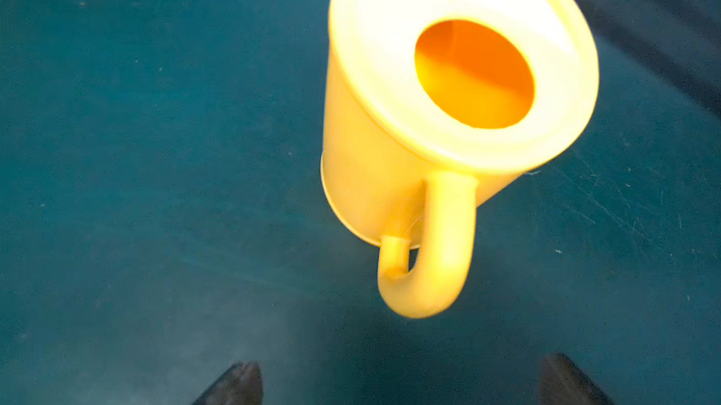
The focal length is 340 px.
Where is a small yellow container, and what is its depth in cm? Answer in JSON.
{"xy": [408, 149], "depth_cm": 10.9}
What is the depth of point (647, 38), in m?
0.32
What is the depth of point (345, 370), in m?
0.18
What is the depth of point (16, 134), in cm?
19.1
